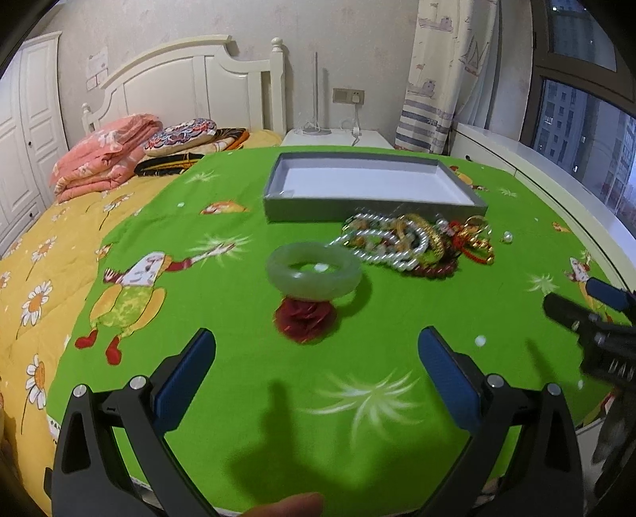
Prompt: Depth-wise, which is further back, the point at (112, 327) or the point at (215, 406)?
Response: The point at (112, 327) is further away.

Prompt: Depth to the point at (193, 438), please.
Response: 11.6 centimetres.

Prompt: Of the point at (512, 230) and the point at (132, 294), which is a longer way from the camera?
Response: The point at (512, 230) is more distant.

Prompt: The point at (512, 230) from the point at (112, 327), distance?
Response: Roughly 52.6 centimetres in a straight line.

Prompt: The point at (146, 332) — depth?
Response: It's roughly 17.2 centimetres from the lens.

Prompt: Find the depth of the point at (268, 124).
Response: Looks like 123.0 centimetres.

